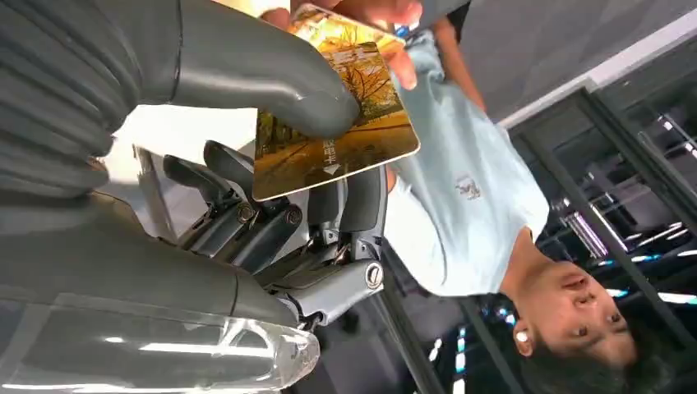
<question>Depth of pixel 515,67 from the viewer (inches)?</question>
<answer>Roughly 95.8 inches.</answer>
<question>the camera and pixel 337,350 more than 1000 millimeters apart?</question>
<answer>Yes</answer>
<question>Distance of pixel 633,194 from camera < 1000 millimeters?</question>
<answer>No</answer>
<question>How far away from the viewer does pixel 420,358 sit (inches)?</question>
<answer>Depth: 120.9 inches.</answer>
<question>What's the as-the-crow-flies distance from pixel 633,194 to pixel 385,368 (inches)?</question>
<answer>I get 107.9 inches.</answer>
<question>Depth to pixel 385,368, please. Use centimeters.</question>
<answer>Close to 335.7 centimeters.</answer>
